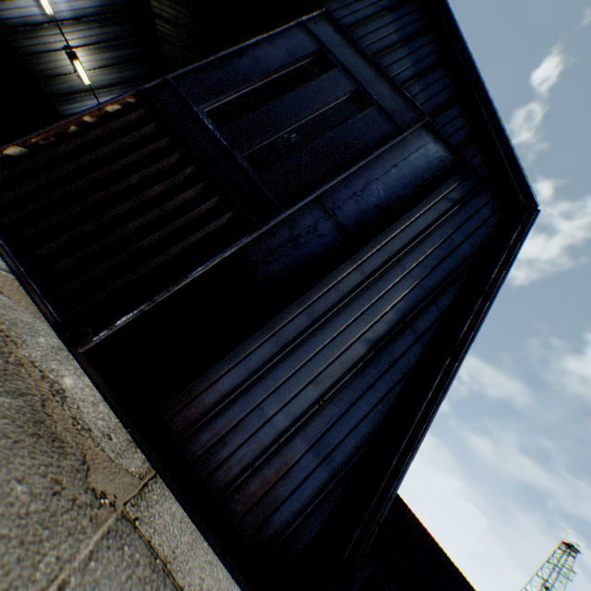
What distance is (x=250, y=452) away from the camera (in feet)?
18.8

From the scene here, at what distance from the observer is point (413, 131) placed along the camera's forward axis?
337 inches

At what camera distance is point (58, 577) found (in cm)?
239

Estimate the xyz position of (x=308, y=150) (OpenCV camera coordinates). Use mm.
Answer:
(344, -3732, 7582)

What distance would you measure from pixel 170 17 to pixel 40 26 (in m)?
7.26

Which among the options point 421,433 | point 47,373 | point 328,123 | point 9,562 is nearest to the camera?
point 9,562

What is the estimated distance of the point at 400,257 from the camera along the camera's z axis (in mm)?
7422

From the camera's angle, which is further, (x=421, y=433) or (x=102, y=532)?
(x=421, y=433)

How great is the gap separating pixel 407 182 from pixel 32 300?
8880 millimetres

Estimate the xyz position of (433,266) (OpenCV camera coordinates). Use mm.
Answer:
(3511, -740, 7516)

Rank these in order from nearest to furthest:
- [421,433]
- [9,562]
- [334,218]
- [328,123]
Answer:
[9,562], [421,433], [334,218], [328,123]

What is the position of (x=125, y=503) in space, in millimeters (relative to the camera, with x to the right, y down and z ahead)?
(-2165, 2647, 3756)

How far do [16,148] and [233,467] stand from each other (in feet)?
26.4

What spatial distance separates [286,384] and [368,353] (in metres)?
1.97

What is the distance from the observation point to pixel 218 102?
7.52m

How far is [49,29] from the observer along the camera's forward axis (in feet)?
56.6

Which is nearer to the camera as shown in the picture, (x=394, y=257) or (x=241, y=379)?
(x=241, y=379)

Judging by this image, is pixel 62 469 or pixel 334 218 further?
pixel 334 218

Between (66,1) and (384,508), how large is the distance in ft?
89.9

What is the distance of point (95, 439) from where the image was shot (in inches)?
164

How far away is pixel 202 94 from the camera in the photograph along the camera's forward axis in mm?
7469

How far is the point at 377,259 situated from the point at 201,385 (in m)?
4.93

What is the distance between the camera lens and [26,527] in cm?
244
